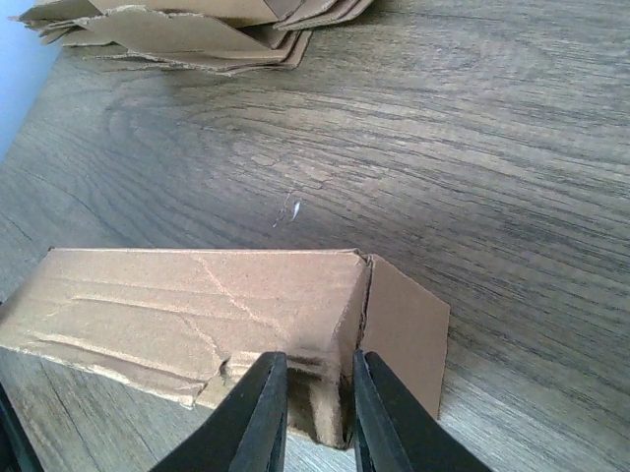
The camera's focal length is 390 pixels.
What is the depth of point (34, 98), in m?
0.570
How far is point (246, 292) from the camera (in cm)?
11.7
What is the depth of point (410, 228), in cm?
19.8
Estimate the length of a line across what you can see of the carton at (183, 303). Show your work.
Physical size ~ 19.7 cm
Opposite edges: (40, 264), (442, 375)
Size in pixels = sqrt((442 - 40)**2 + (375 - 264)**2) = 417 px
